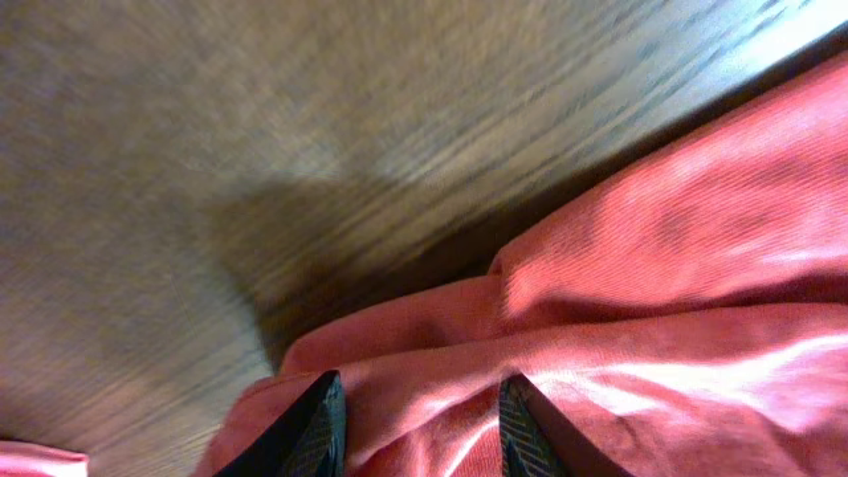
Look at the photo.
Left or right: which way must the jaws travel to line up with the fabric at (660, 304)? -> right
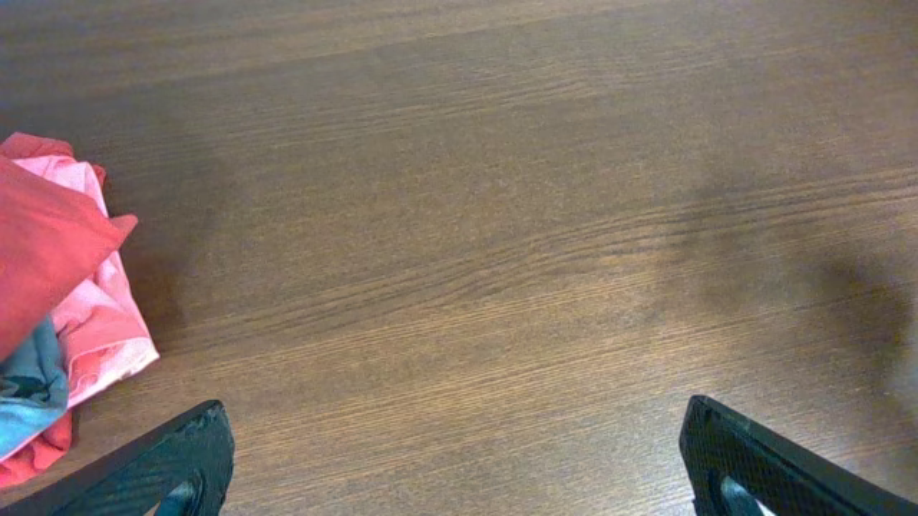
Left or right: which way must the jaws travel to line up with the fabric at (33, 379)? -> left
